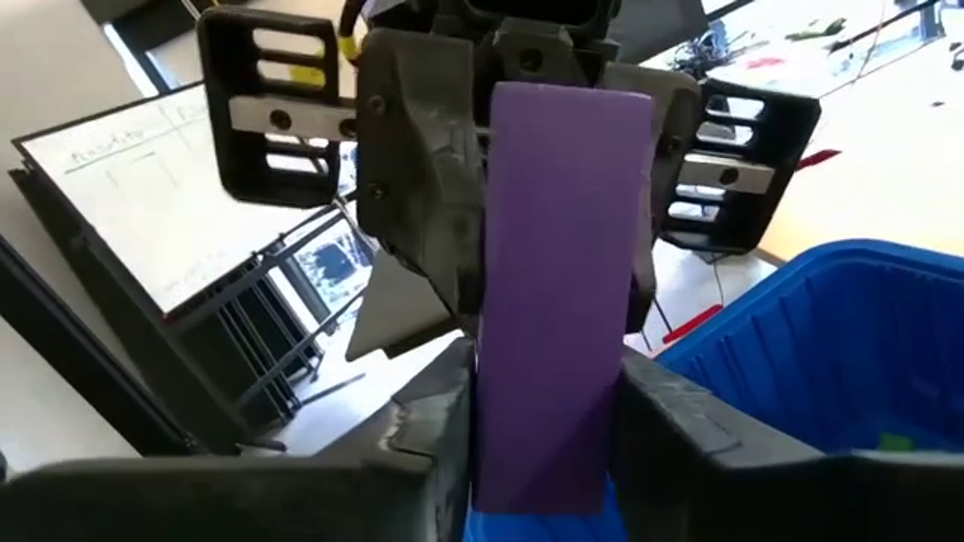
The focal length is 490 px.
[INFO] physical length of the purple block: 77 millimeters.
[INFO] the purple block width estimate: 25 millimeters.
